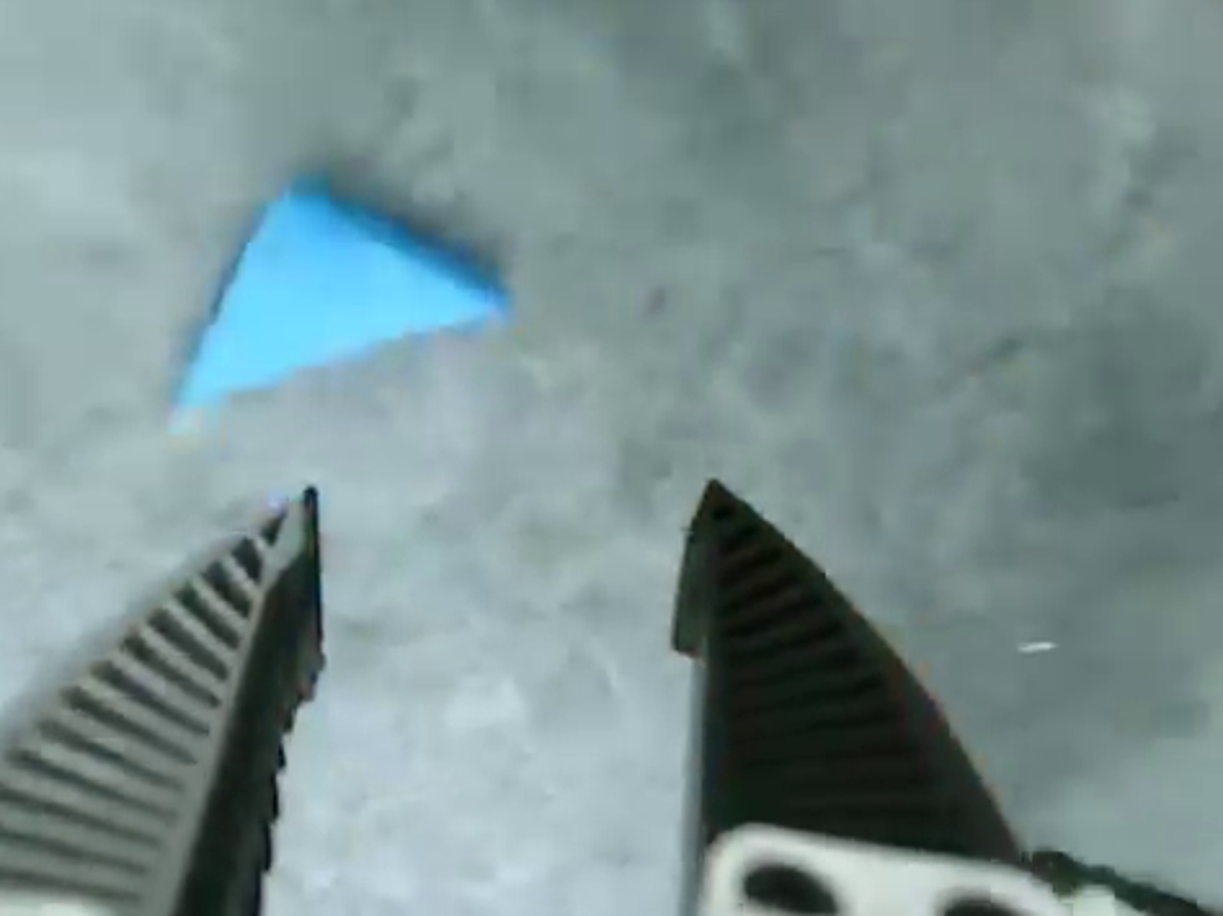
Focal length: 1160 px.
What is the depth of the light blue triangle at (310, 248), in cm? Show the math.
Physical size ≈ 2.6 cm
Opposite edges: (290, 181), (343, 356)
Size in the image = √((343 − 290)² + (356 − 181)²) = 183 px
Distance from the camera = focal length × physical size / size in the image = 1160 × 2.6 / 183 = 16.5 cm
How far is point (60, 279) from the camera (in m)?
0.165
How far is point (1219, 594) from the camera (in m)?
0.191
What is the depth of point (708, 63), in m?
0.157
